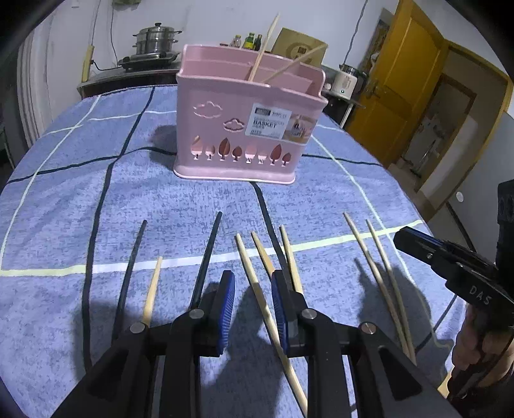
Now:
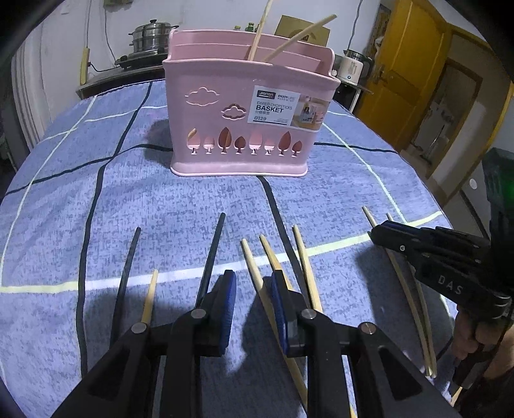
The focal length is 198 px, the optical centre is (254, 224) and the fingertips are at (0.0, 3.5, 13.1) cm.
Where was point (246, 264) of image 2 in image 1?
[240, 255]
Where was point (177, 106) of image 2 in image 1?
[185, 116]
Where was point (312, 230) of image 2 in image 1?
[296, 230]
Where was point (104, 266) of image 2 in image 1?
[112, 252]
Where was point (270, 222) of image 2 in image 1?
[261, 221]
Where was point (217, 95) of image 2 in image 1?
[221, 109]
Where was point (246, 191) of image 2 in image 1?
[241, 194]
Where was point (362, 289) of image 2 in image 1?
[340, 282]
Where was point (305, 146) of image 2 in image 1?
[293, 157]
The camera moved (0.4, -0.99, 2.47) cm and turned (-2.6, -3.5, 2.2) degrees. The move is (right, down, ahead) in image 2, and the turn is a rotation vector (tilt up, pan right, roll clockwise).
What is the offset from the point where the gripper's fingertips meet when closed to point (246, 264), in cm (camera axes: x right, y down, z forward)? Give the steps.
Match in image 1: (240, 255)
Lens distortion: small
With the camera's turn undone = (240, 255) rotated by (2.6, 3.5, -2.2) degrees = (253, 246)
Disparity in y = 246 − 264 = -18 px
Pixels from centre = 246 − 224 = 22 px
Depth = (focal length × move down − pixels from centre × move ahead) / disparity = (198 × (-0.99) − 22 × 2.47) / (-18) = (-196.02 − 54.34) / (-18) = -250.36 / (-18) = 13.9 cm
Right of the camera = (x − centre x) × depth / focal length = (246 − 254) × 13.9 / 198 = -0.6 cm
Down from the camera = (y − centre y) × depth / focal length = (264 − 224) × 13.9 / 198 = 2.8 cm
From the fingertips = (right, down, depth) − fingertips = (-0.6, 2.8, 13.9) − (0.0, 3.5, 13.1) = (-0.6, -0.7, 0.8) cm
Between the fingers? maybe
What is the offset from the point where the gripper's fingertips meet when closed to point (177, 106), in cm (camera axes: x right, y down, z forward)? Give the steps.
Match in image 1: (185, 116)
Lens distortion: too large to triangulate
Depth ≈ 12.7 cm
Right of the camera ≈ -6.1 cm
Down from the camera ≈ -9.3 cm
From the fingertips = (right, down, depth) − fingertips = (-6.1, -9.3, 12.7) − (0.0, 3.5, 13.1) = (-6.1, -12.8, -0.4) cm
Between the fingers? no
